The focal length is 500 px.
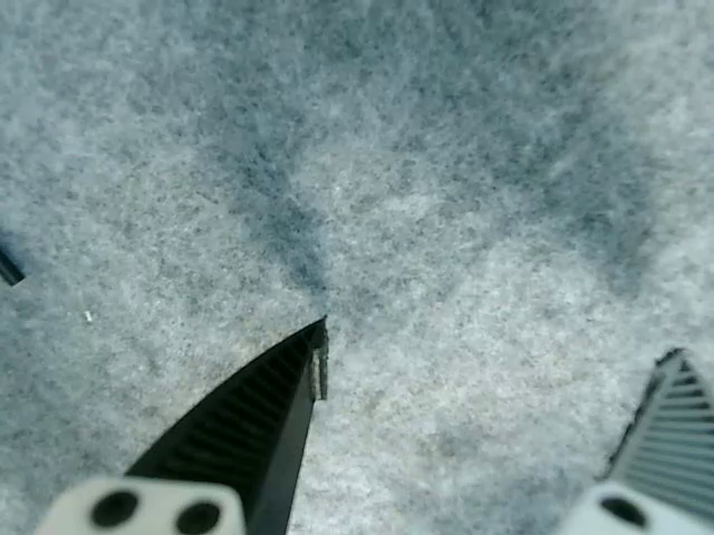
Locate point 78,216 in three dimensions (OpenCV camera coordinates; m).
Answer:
(-0.091, -0.018, 0.166)

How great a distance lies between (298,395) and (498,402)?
9.1 centimetres

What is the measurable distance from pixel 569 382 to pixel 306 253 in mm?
98

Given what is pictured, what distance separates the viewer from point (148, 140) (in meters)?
0.16

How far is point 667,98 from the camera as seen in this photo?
0.15 metres

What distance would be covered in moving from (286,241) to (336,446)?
7.7 centimetres

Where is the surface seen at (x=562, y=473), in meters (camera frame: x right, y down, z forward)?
(0.072, 0.071, 0.178)

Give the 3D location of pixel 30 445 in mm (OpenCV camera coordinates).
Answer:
(-123, 66, 190)

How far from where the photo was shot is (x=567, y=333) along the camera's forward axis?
166 mm

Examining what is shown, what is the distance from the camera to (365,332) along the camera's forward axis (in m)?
0.17

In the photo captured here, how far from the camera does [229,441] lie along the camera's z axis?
3.46 inches

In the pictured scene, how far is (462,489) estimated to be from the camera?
182 mm

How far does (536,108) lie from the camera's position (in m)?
0.15

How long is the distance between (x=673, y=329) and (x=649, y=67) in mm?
82

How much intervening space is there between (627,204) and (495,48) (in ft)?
0.20

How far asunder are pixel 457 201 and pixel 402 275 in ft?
0.10

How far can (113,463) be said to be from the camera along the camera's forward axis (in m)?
0.19

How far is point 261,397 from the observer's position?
0.330 feet
